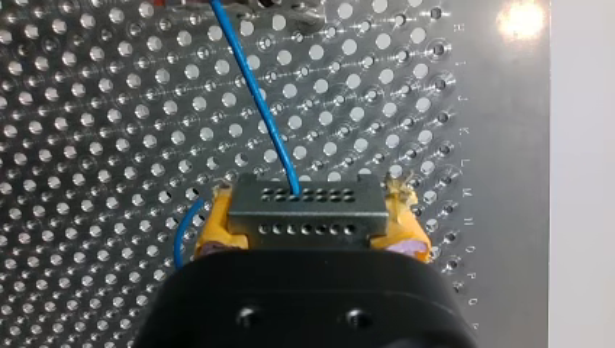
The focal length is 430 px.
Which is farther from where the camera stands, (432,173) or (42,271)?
(42,271)

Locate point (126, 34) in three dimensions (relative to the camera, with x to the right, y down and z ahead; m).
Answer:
(-0.114, -0.092, 0.277)

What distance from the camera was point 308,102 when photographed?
0.28 metres

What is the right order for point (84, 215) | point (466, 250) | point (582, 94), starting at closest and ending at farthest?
point (582, 94)
point (466, 250)
point (84, 215)

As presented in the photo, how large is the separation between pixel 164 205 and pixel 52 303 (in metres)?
0.14

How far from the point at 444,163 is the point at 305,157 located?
0.09 metres

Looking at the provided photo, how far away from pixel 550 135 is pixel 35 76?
0.34 meters

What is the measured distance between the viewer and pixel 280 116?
0.28m

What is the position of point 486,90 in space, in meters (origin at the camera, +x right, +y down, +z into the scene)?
(0.108, -0.053, 0.261)

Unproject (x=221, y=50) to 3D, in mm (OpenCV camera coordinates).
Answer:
(-53, -81, 273)

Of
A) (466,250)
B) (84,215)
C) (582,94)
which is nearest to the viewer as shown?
(582,94)

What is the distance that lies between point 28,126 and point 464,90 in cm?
29.4

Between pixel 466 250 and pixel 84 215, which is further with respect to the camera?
pixel 84 215

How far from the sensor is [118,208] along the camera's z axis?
316mm

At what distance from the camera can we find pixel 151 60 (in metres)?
0.28

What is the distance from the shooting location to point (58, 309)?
0.35 m

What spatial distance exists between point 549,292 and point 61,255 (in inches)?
14.02

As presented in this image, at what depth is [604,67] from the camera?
0.846 ft

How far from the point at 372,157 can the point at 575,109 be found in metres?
0.12

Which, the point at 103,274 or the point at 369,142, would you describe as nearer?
the point at 369,142

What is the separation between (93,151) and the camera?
30.6cm

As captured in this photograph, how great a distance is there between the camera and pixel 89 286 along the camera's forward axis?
1.119 ft

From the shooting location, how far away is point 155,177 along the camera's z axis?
0.30 meters
